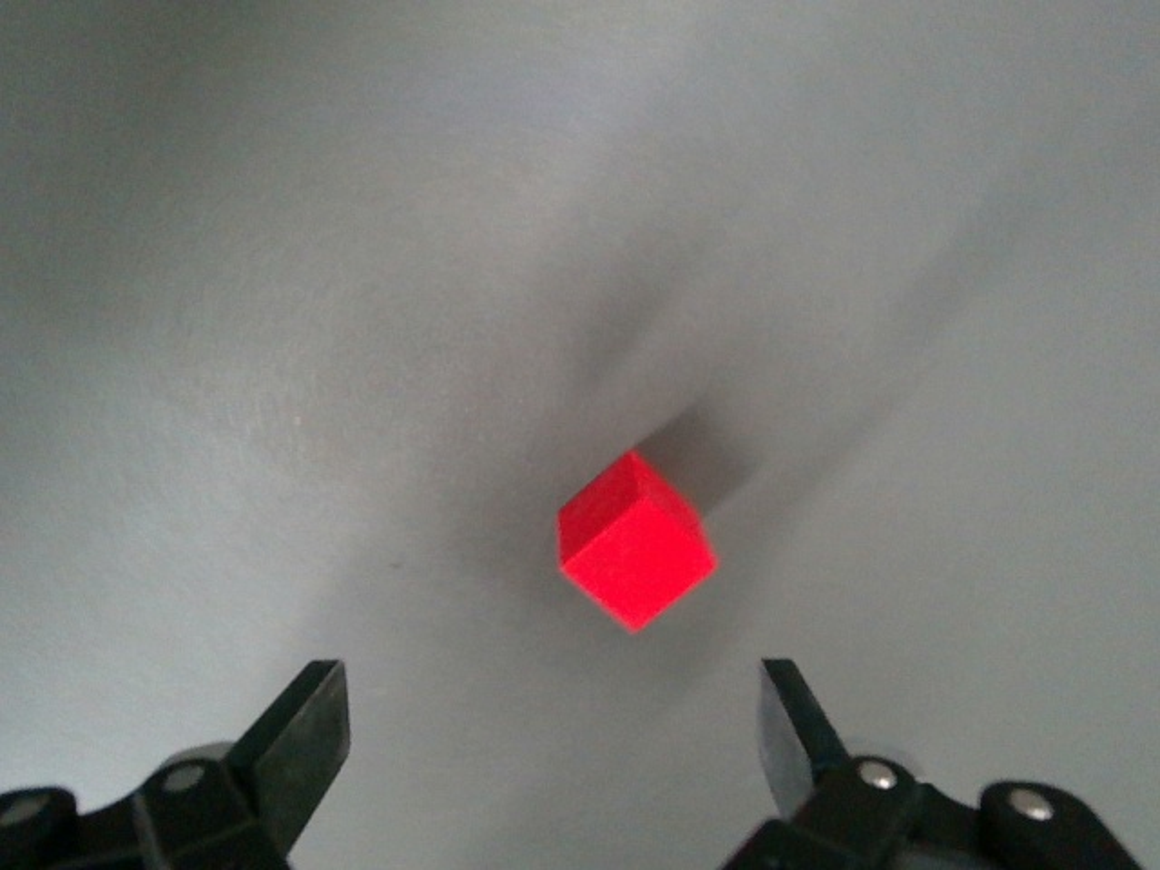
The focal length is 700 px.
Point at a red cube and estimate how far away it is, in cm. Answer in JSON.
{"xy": [635, 544], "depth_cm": 21.0}
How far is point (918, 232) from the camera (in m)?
0.218
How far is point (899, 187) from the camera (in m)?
0.212
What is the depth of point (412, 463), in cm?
23.9
